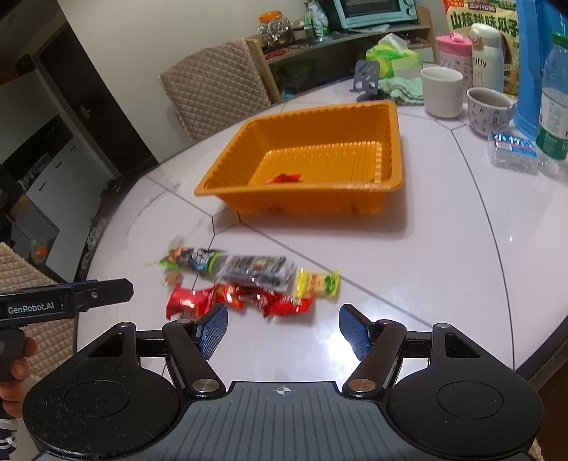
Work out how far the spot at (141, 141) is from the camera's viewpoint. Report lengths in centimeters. 250.1 cm.
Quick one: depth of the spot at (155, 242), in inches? 17.5 in.
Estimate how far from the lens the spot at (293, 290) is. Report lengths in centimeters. 29.6 cm.
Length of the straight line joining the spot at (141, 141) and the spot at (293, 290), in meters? 2.992 m.
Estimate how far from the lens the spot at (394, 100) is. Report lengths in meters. 0.469 m.
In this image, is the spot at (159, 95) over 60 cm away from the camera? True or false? True.
